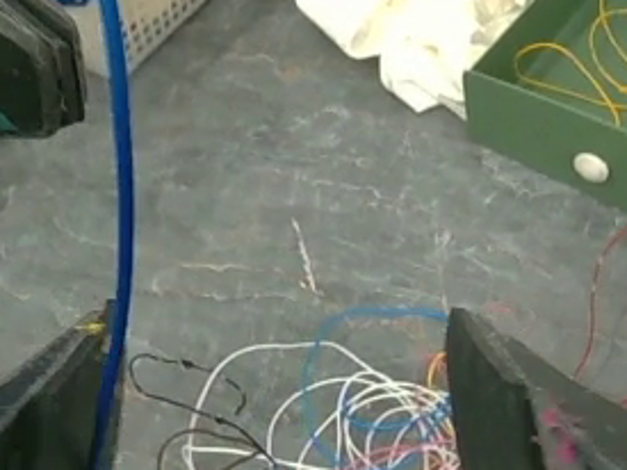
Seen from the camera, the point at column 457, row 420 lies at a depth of 14.1 cm.
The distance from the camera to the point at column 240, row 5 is 72.4 cm.
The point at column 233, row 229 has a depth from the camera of 59.6 cm.
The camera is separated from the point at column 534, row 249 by 54.6 cm.
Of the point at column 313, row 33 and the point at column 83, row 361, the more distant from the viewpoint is the point at column 313, row 33.
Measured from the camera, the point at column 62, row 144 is 67.0 cm away.
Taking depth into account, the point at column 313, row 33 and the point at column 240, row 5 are 7.6 cm apart.
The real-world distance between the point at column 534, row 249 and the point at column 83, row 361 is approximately 45.7 cm.
